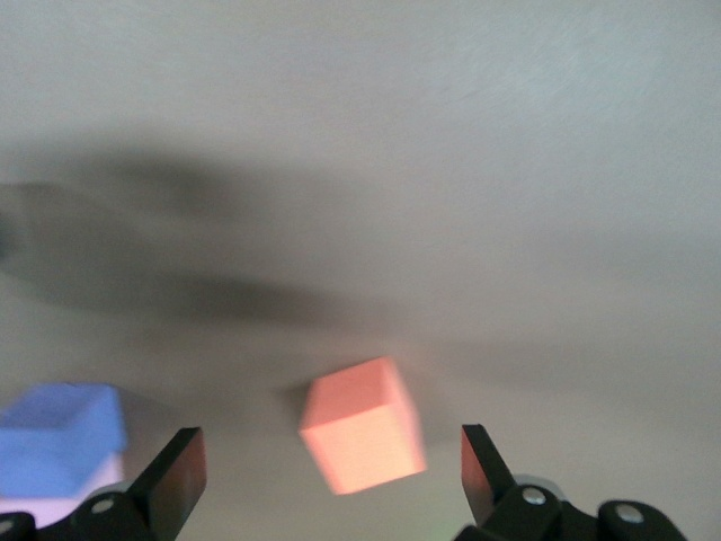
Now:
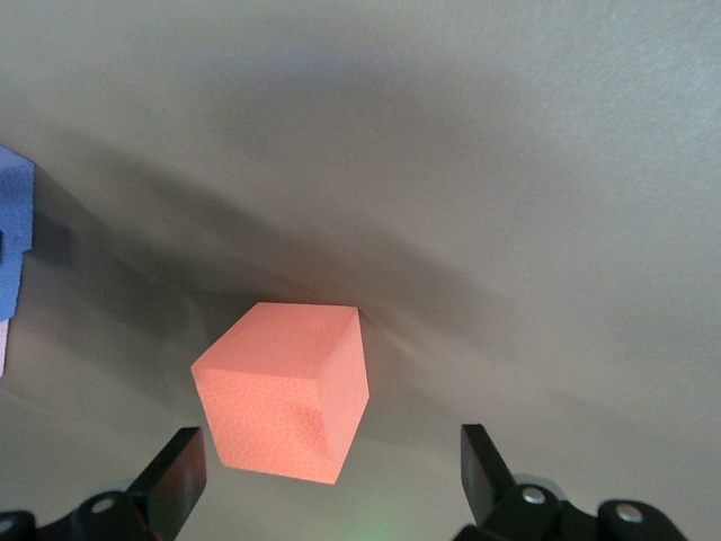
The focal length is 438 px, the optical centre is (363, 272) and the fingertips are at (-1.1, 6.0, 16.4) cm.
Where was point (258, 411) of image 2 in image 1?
[357, 442]
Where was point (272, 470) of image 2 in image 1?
[381, 480]
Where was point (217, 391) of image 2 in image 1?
[324, 440]
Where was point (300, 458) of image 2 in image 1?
[397, 462]
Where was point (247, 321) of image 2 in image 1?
[317, 392]
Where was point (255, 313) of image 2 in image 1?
[319, 385]
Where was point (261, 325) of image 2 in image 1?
[329, 389]
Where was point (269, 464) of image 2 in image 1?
[378, 477]
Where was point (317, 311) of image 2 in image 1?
[362, 368]
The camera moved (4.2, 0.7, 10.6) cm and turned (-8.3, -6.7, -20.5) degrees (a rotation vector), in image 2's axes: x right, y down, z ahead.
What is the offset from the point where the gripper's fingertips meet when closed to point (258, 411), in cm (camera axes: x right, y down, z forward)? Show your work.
In image 1: (357, 442)
Lens distortion: small
Corrected for the turn = (357, 442) rotated by (8.3, 6.7, 20.5) degrees = (361, 370)
Parallax in x = 361 - 258 = 103 px
Pixels from centre = 361 - 363 = -2 px
Depth = (focal length * move right - pixels from centre * move ahead) / parallax = (438 * 4.2 - (-2) * 10.6) / 103 = (1839.6 - (-21.2)) / 103 = 1860.8 / 103 = 18.1 cm
Right of the camera = (x - centre x) * depth / focal length = (258 - 363) * 18.1 / 438 = -4.3 cm
Down from the camera = (y - centre y) * depth / focal length = (411 - 272) * 18.1 / 438 = 5.7 cm
From the fingertips = (right, down, depth) - fingertips = (-4.3, 5.7, 18.1) - (-1.1, 6.0, 16.4) = (-3.2, -0.3, 1.7) cm
Is that point where the fingertips would close? no
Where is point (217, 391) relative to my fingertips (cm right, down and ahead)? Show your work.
In image 1: (324, 440)
Lens distortion: small
Corrected for the turn = (324, 440) rotated by (8.3, 6.7, 20.5) degrees = (332, 357)
Parallax in x = 332 - 217 = 115 px
Pixels from centre = 332 - 363 = -31 px
Depth = (focal length * move right - pixels from centre * move ahead) / parallax = (438 * 4.2 - (-31) * 10.6) / 115 = (1839.6 - (-328.6)) / 115 = 2168.2 / 115 = 18.9 cm
Right of the camera = (x - centre x) * depth / focal length = (217 - 363) * 18.9 / 438 = -6.3 cm
Down from the camera = (y - centre y) * depth / focal length = (391 - 272) * 18.9 / 438 = 5.1 cm
From the fingertips = (right, down, depth) - fingertips = (-6.3, 5.1, 18.9) - (-1.1, 6.0, 16.4) = (-5.2, -0.9, 2.5) cm
Is that point where the fingertips would close? no
